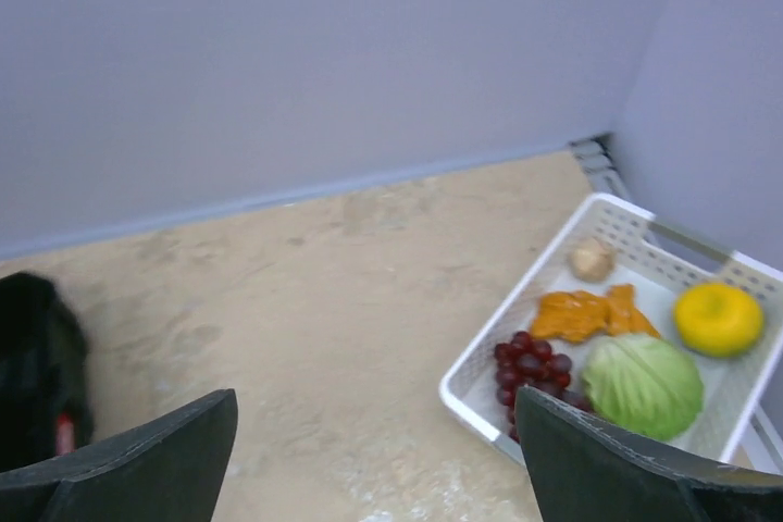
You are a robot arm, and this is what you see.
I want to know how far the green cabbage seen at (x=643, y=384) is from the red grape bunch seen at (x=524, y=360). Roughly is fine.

Close to 98 mm.

